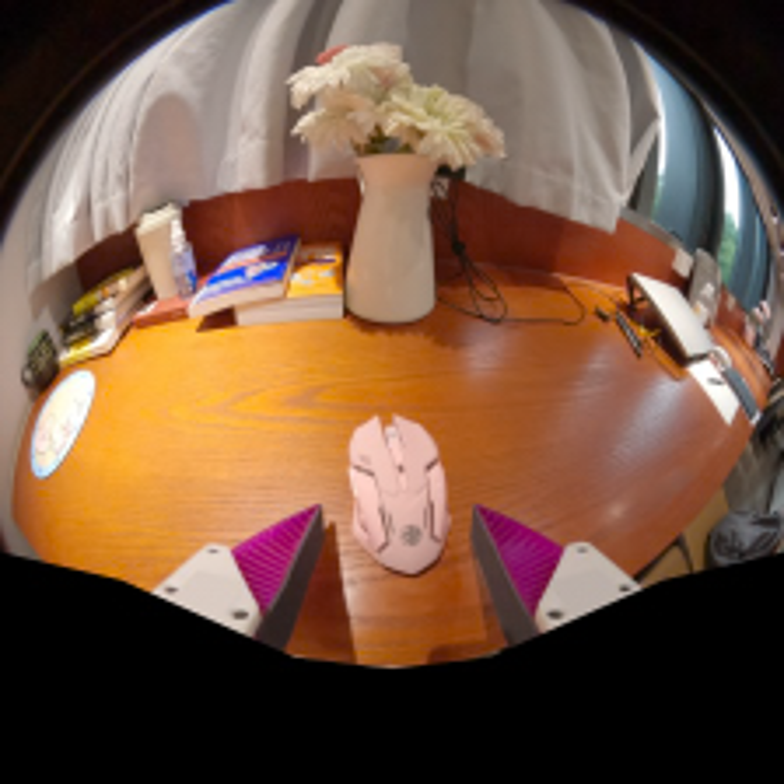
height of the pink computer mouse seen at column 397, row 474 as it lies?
4.1 cm
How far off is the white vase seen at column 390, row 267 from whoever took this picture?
34.8 cm
